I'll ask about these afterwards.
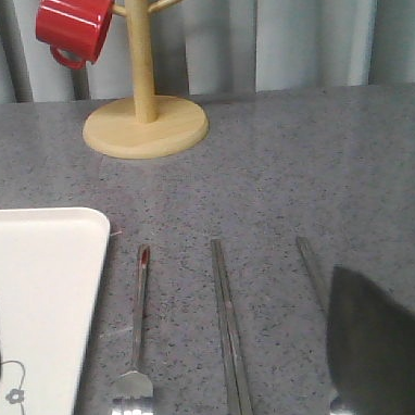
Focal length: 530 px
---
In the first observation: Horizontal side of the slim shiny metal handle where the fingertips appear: right
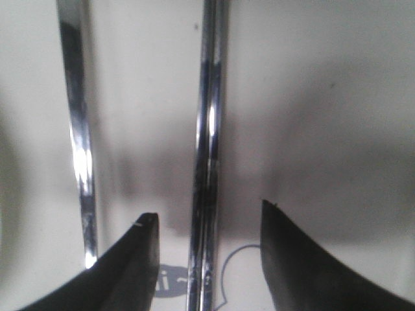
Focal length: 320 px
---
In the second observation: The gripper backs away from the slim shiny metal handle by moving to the right.
